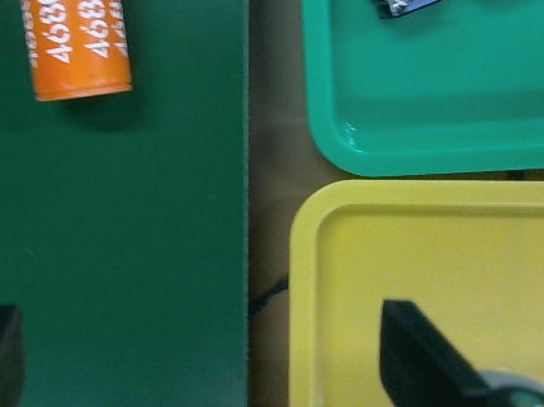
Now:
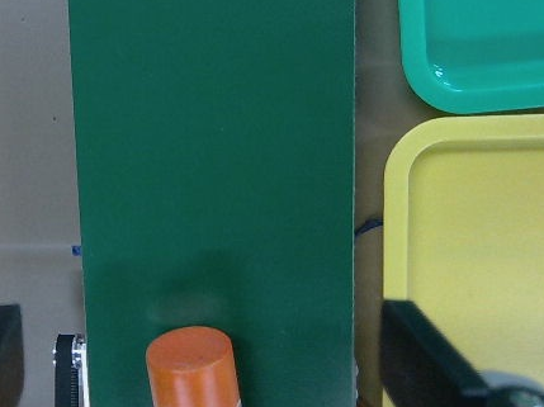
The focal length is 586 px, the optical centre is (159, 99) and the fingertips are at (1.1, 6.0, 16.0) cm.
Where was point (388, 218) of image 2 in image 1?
[293, 282]
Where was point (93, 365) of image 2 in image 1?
out of view
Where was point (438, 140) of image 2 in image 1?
[346, 202]
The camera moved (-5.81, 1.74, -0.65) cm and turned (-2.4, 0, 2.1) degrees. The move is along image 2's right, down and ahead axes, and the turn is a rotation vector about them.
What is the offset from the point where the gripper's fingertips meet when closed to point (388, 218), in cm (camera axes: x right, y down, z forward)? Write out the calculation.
In image 1: (293, 282)
Lens distortion: small
With the camera's turn undone = (293, 282) rotated by (2.4, 0, -2.1) degrees = (297, 250)
Parallax in x = 297 - 388 = -91 px
Pixels from centre = 297 - 159 = 138 px
Depth = (focal length · move right - pixels from centre · move ahead) / parallax = (586 · (-5.81) - 138 · (-0.65)) / (-91) = (-3404.66 - (-89.7)) / (-91) = -3314.96 / (-91) = 36.4 cm
Right of the camera = (x - centre x) · depth / focal length = (388 - 159) · 36.4 / 586 = 14.2 cm
Down from the camera = (y - centre y) · depth / focal length = (218 - 99) · 36.4 / 586 = 7.4 cm
Offset = (right, down, depth) - fingertips = (14.2, 7.4, 36.4) - (1.1, 6.0, 16.0) = (13.1, 1.4, 20.4) cm
If I closed now, would that point be between the fingertips? no
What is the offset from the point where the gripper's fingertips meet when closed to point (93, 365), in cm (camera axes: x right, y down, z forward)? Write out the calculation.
In image 1: out of view, so can't triangulate
Depth by eye ≈ 33.3 cm
Right of the camera = (x - centre x) · depth / focal length = (93 - 159) · 33.3 / 586 = -3.8 cm
Down from the camera = (y - centre y) · depth / focal length = (365 - 99) · 33.3 / 586 = 15.1 cm
Offset = (right, down, depth) - fingertips = (-3.8, 15.1, 33.3) - (1.1, 6.0, 16.0) = (-4.9, 9.1, 17.3) cm
If I closed now, would that point be between the fingertips? no
